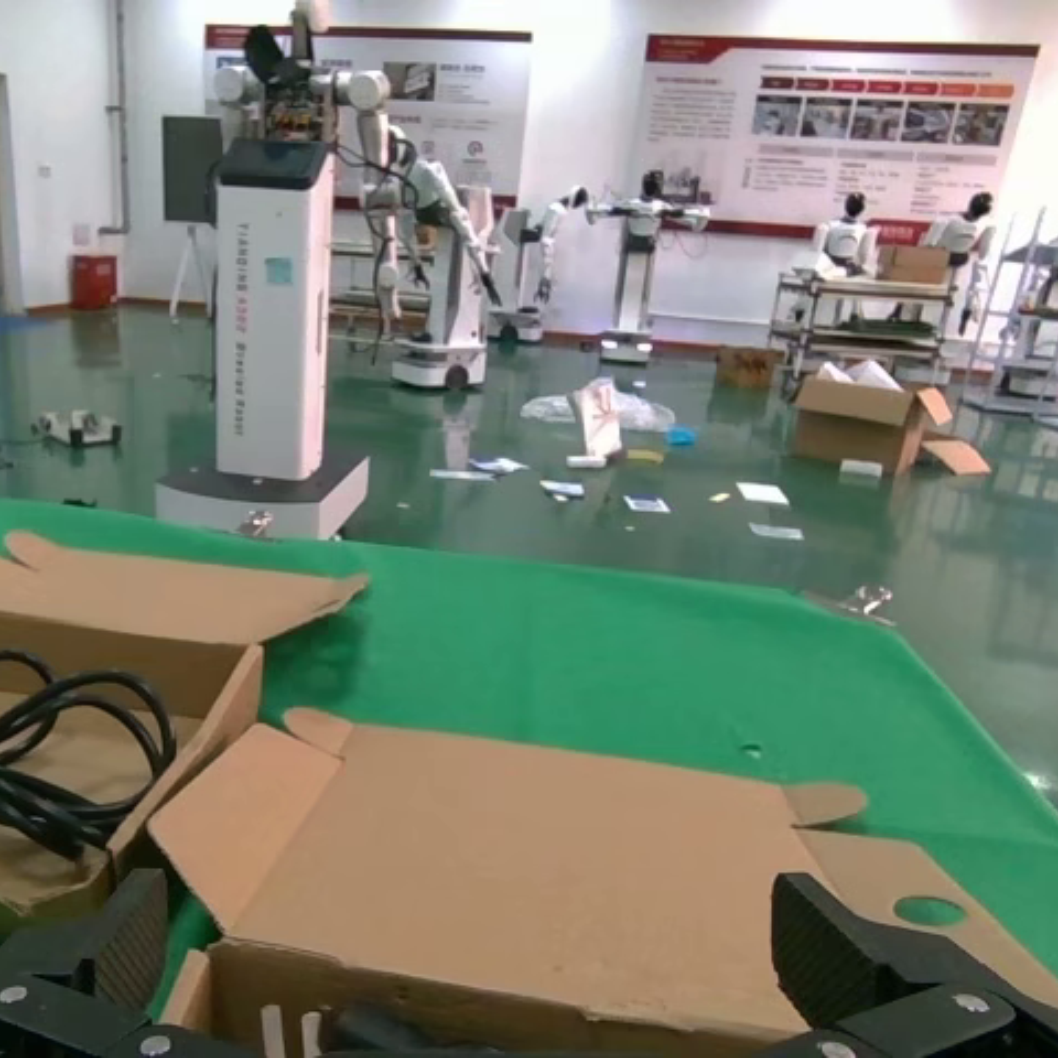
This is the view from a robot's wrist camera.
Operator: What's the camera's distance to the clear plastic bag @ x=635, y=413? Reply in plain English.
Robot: The clear plastic bag @ x=635, y=413 appears at a camera distance of 185.1 in.
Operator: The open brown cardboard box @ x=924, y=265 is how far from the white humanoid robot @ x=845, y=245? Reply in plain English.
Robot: Going straight from the white humanoid robot @ x=845, y=245 to the open brown cardboard box @ x=924, y=265 covers 19.6 in.
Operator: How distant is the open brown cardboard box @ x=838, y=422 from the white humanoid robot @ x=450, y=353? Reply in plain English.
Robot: The estimated distance from the open brown cardboard box @ x=838, y=422 to the white humanoid robot @ x=450, y=353 is 84.2 in.
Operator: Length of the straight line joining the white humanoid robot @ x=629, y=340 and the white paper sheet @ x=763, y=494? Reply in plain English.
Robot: Going straight from the white humanoid robot @ x=629, y=340 to the white paper sheet @ x=763, y=494 covers 114.0 in.
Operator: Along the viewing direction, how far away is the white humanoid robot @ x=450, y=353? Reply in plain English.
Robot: The depth of the white humanoid robot @ x=450, y=353 is 202.5 in.
